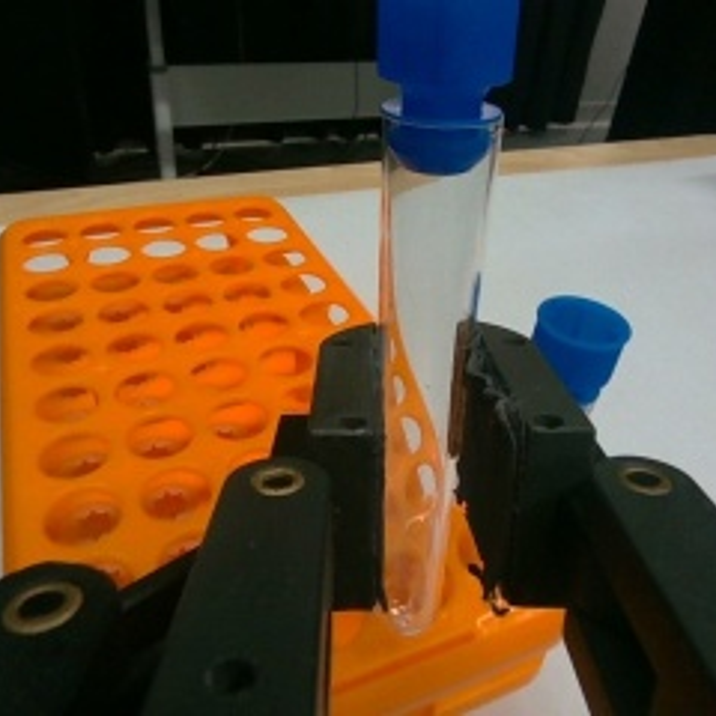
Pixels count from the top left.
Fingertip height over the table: 10.6 cm
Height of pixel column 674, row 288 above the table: 0.0 cm
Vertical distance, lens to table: 17.9 cm
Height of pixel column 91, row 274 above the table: 4.8 cm
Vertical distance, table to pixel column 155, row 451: 4.5 cm
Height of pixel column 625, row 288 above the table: 0.0 cm
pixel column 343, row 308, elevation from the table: 4.7 cm
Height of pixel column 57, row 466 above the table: 4.6 cm
